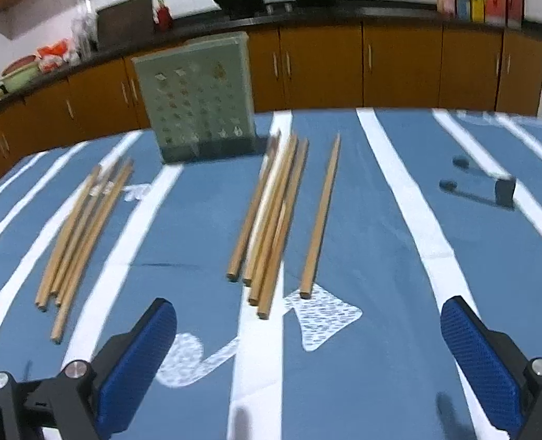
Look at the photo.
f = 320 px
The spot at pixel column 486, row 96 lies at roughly 134.6 cm from the camera.
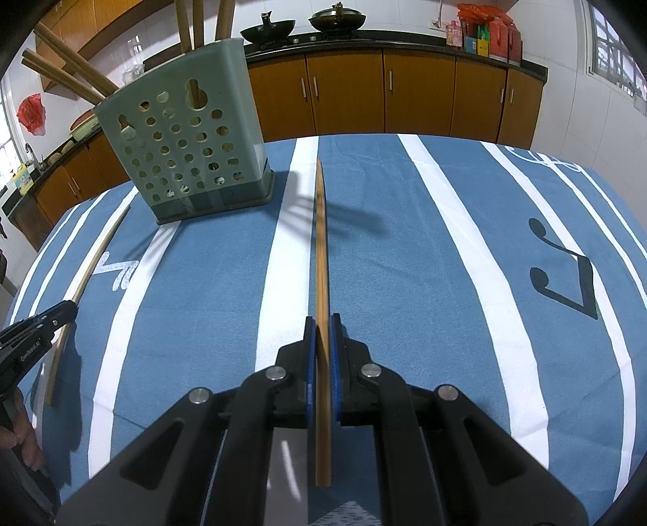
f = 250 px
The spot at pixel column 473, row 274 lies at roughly 14.1 cm from the camera.
